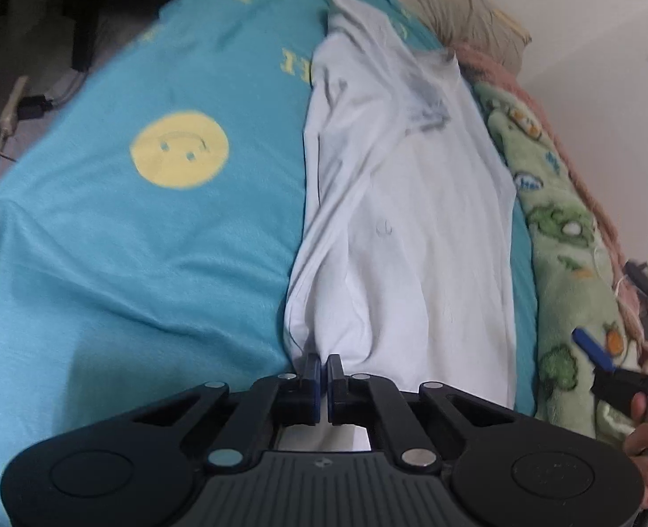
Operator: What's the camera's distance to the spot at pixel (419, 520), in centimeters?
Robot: Approximately 4.0 centimeters.
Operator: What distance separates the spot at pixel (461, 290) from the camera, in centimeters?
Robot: Approximately 34.2 centimeters.
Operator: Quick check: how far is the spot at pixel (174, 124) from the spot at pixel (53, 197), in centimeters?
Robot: Approximately 10.9 centimeters.
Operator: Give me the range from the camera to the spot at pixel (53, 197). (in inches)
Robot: Approximately 6.1 inches.
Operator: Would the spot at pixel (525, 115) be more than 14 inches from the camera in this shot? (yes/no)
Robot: Yes.
